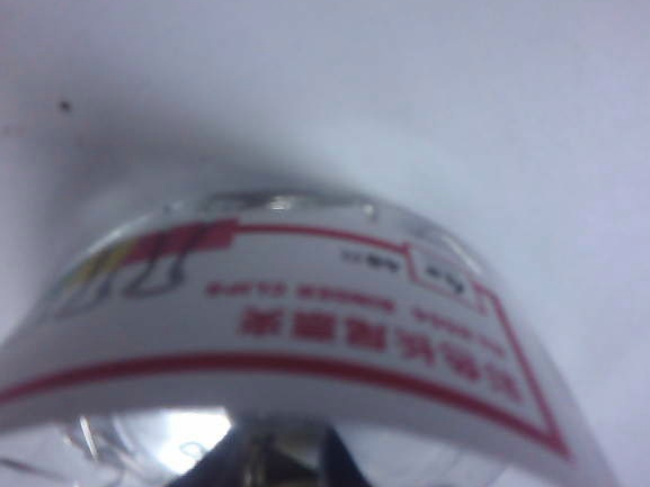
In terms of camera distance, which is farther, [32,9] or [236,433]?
[236,433]

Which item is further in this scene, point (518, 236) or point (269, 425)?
point (269, 425)

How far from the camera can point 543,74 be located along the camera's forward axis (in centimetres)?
6.5

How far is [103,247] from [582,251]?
75 millimetres

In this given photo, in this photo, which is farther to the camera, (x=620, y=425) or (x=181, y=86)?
(x=620, y=425)

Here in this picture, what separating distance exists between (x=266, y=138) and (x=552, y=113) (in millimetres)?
38

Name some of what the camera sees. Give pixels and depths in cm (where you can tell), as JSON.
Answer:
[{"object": "box", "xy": [303, 326]}, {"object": "yellow clip", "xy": [270, 474], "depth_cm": 10.3}]

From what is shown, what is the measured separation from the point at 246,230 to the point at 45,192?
0.030m

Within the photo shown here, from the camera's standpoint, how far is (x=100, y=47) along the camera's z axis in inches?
2.59

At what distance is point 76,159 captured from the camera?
0.074m

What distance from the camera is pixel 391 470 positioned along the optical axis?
0.364 ft

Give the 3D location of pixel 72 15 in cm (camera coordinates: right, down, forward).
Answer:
(-3.1, -2.8, 6.4)

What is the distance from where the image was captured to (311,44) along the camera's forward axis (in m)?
0.064

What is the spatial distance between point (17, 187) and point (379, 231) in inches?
2.13

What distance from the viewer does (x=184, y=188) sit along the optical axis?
0.249 feet

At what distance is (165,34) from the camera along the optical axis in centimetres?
6.4

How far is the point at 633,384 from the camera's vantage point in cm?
9.1

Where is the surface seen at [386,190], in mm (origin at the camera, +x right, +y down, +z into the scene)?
(9, -8, 74)
